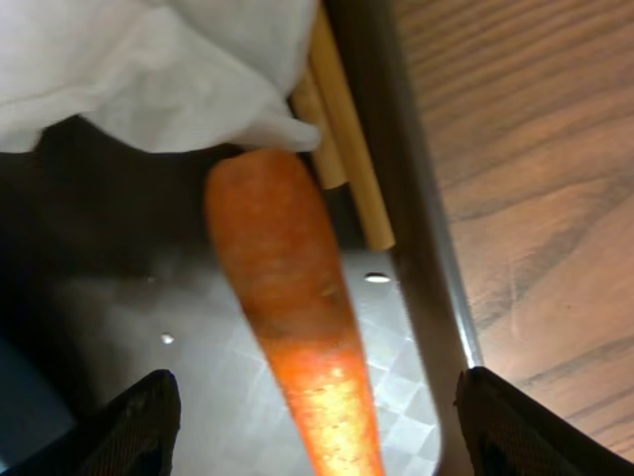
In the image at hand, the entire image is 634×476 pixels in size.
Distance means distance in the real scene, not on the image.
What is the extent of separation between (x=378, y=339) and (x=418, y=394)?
2.5cm

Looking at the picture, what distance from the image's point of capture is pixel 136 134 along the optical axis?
0.337ft

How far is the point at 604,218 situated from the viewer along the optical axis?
13.5 centimetres

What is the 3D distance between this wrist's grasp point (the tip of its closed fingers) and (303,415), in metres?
0.021

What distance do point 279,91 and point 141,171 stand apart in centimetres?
4.4

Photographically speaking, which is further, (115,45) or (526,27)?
(526,27)

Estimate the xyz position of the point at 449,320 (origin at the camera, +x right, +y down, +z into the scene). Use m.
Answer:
(0.042, 0.026, 0.135)

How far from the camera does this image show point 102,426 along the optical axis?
6.7 centimetres

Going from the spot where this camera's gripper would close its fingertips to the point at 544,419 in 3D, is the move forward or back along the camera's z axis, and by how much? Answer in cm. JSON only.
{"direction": "back", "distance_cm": 2.8}

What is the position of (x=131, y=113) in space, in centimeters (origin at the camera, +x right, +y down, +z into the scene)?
(-4.4, -2.9, 10.1)

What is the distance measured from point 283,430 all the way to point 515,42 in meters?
0.137

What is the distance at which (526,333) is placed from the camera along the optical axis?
143 millimetres

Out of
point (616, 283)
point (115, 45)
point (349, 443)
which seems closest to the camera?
point (115, 45)

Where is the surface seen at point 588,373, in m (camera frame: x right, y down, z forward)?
(0.095, 0.048, 0.148)

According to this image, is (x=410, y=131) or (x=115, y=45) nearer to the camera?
(x=115, y=45)

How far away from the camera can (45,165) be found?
11.4 centimetres

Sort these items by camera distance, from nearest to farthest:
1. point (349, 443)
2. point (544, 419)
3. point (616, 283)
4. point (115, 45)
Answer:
point (544, 419) < point (115, 45) < point (349, 443) < point (616, 283)

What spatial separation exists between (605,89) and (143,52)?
0.128m

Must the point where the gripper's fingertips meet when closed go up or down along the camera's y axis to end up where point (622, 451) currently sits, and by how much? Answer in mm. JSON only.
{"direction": "down", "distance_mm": 46}

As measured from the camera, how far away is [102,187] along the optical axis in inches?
4.59

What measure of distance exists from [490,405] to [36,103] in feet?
0.371

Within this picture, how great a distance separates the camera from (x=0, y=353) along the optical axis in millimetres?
109

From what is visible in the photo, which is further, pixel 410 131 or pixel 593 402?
pixel 593 402

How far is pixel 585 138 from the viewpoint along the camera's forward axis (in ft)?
0.420

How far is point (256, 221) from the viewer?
0.096 meters

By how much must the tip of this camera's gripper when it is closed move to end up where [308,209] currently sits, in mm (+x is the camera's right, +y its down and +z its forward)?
(-2, -40, 4)
